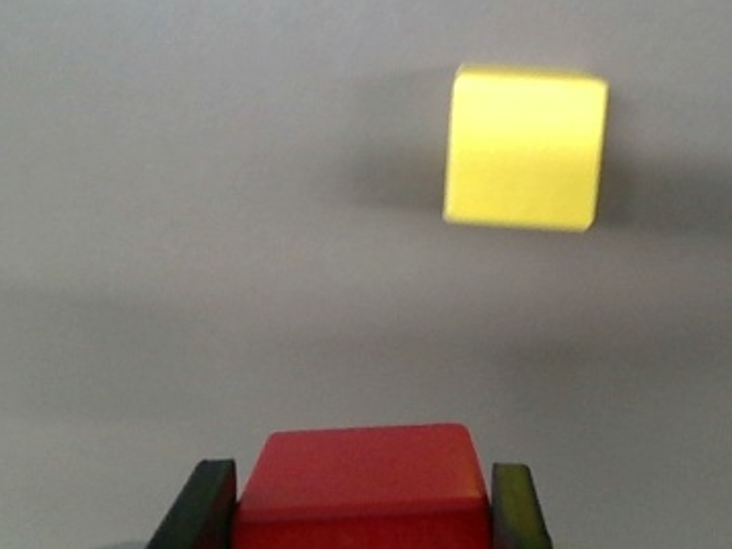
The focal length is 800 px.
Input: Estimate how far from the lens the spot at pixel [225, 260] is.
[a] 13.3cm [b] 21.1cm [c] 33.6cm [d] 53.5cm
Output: [c] 33.6cm
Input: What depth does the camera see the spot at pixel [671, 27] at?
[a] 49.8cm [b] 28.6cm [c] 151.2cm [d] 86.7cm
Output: [b] 28.6cm
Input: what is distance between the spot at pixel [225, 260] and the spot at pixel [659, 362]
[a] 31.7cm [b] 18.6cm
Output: [b] 18.6cm
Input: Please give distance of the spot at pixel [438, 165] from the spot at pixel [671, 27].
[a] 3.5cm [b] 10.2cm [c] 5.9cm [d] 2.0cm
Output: [b] 10.2cm
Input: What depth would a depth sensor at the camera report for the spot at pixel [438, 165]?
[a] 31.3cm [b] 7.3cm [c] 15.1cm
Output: [a] 31.3cm
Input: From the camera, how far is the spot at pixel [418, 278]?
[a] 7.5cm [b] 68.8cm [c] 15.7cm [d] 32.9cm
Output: [d] 32.9cm
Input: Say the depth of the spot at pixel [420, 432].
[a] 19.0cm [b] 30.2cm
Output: [a] 19.0cm
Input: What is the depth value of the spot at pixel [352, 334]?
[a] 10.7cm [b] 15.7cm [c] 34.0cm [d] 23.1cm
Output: [c] 34.0cm
